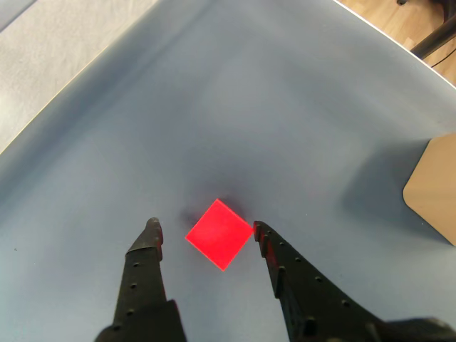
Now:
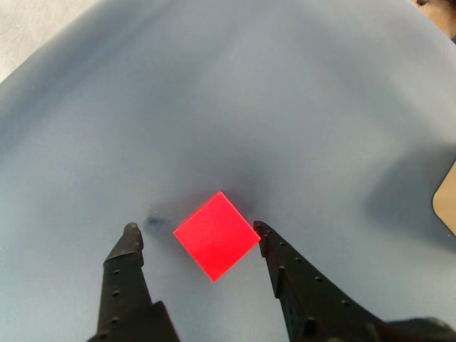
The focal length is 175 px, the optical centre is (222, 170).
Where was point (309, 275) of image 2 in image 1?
on the gripper
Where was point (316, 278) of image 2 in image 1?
on the gripper
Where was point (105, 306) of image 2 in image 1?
on the gripper
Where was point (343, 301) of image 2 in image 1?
on the gripper
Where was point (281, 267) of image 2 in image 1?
on the gripper
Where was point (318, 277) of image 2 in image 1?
on the gripper
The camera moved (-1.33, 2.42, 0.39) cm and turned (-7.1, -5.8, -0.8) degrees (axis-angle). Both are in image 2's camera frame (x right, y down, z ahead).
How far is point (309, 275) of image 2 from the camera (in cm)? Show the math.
In image 1: it moves with the camera, so can't triangulate
Depth ≈ 7.4 cm
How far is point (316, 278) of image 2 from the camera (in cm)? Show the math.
In image 1: it moves with the camera, so can't triangulate
Depth ≈ 7.3 cm
